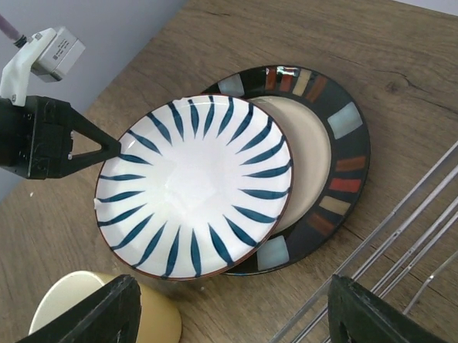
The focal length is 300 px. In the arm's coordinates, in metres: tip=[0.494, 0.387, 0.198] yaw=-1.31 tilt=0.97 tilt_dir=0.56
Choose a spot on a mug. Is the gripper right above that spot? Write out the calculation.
Mug: pixel (159, 329)
Going straight down, the gripper lands at: (319, 320)
Offset right in the picture ≈ -0.121 m
Offset up in the picture ≈ -0.007 m
Picture right, in the arm's axes = (cos(yaw), sin(yaw)) = (cos(-1.31), sin(-1.31)) = (0.258, -0.966)
Picture up, in the arm's axes = (-sin(yaw), cos(yaw)) = (0.966, 0.258)
Move = offset right * picture right + offset up * picture up = -0.121 * (0.258, -0.966) + (-0.007) * (0.966, 0.258) = (-0.038, 0.115) m
New position = tip + move = (0.494, 0.387) + (-0.038, 0.115) = (0.456, 0.502) m
Distance to move = sqrt((-0.038)^2 + 0.115^2) = 0.121 m
Lined up (within 0.02 m)? 0.121 >= 0.02, so no
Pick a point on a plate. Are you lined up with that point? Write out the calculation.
Plate: pixel (194, 193)
Going straight down, the gripper lands at: (319, 320)
Offset right in the picture ≈ -0.107 m
Offset up in the picture ≈ 0.121 m
Picture right, in the arm's axes = (cos(yaw), sin(yaw)) = (cos(-1.31), sin(-1.31)) = (0.258, -0.966)
Picture up, in the arm's axes = (-sin(yaw), cos(yaw)) = (0.966, 0.258)
Move = offset right * picture right + offset up * picture up = -0.107 * (0.258, -0.966) + 0.121 * (0.966, 0.258) = (0.089, 0.135) m
New position = tip + move = (0.494, 0.387) + (0.089, 0.135) = (0.583, 0.522) m
Distance to move = sqrt(0.089^2 + 0.135^2) = 0.162 m
Lined up (within 0.02 m)? 0.162 >= 0.02, so no
